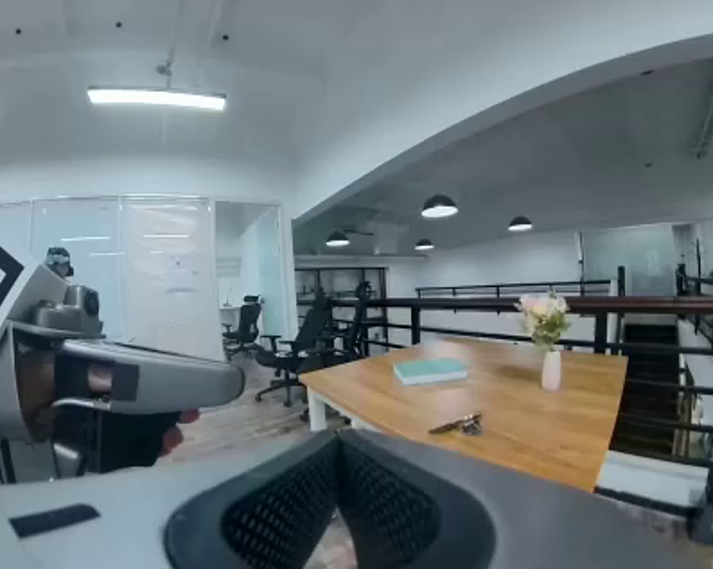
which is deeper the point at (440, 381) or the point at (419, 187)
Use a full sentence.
Between the point at (440, 381) and the point at (419, 187), the one lying at greater depth is the point at (419, 187).
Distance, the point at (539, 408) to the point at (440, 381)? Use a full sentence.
The segment joining the point at (539, 408) and the point at (440, 381) has a length of 0.34 m.
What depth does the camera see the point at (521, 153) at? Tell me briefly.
The point at (521, 153) is at a depth of 3.93 m.
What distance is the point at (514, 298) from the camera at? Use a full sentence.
The point at (514, 298) appears at a camera distance of 1.41 m.
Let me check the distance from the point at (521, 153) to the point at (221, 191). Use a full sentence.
As the crow flies, the point at (521, 153) to the point at (221, 191) is 4.62 m.
